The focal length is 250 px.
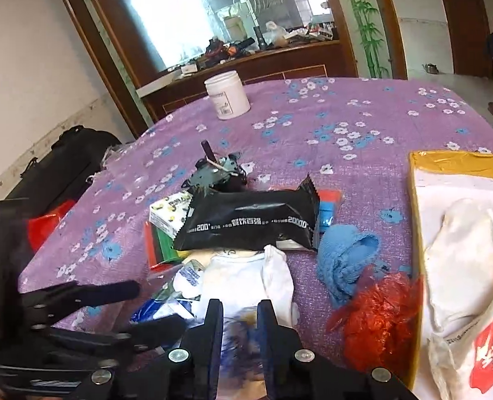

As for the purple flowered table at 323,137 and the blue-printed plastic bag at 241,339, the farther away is the purple flowered table.
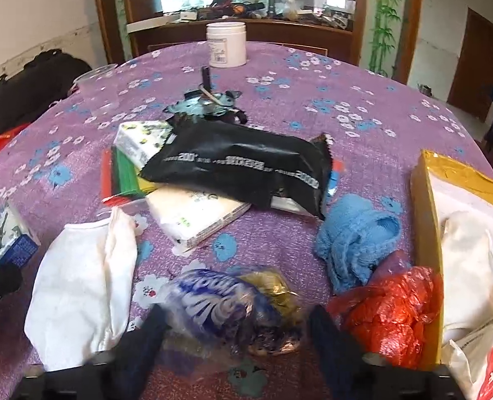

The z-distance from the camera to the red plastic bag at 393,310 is 9.5 cm.
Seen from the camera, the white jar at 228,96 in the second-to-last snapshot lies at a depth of 56.5 cm.
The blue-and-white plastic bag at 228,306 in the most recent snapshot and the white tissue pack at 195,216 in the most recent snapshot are 7.7 cm apart.
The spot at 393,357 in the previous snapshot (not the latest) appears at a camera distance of 10.1 cm.
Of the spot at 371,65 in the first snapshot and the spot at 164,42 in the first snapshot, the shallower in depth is the spot at 371,65 in the first snapshot.
